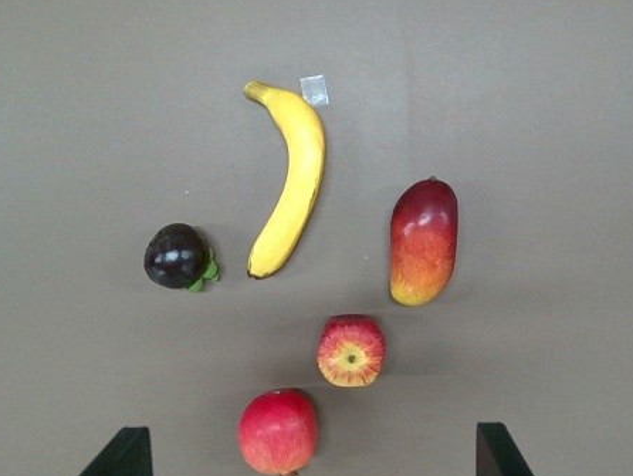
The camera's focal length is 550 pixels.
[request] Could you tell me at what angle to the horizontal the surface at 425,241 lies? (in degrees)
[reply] 5
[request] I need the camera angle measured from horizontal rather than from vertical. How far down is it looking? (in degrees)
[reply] 82
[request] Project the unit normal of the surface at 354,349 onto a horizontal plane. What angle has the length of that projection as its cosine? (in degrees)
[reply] 84
